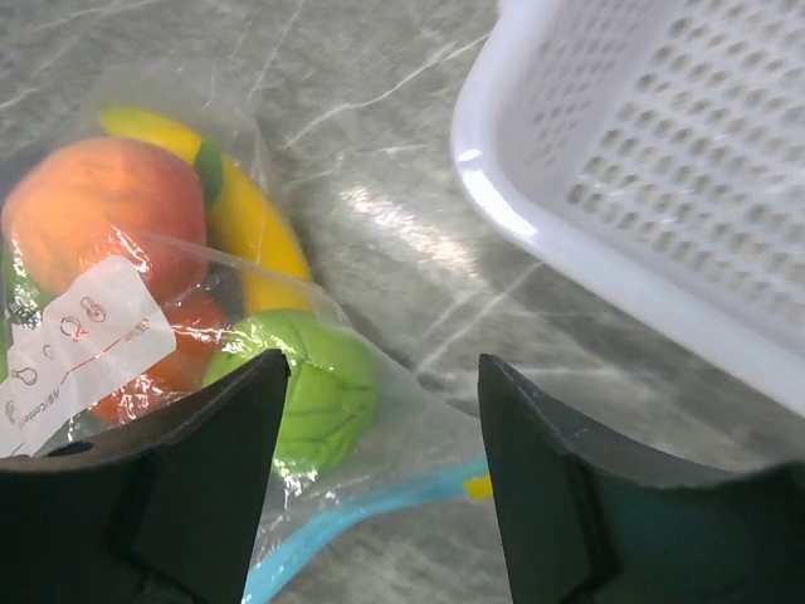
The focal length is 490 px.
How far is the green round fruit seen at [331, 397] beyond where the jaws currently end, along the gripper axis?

0.8 centimeters

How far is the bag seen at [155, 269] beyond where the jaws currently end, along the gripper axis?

3.5 centimeters

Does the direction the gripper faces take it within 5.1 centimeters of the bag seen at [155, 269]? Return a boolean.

False

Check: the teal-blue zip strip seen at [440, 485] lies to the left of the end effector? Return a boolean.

False

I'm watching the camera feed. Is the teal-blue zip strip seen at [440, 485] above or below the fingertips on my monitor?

Below

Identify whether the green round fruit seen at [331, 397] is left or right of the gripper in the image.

Left

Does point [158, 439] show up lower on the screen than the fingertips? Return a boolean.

True

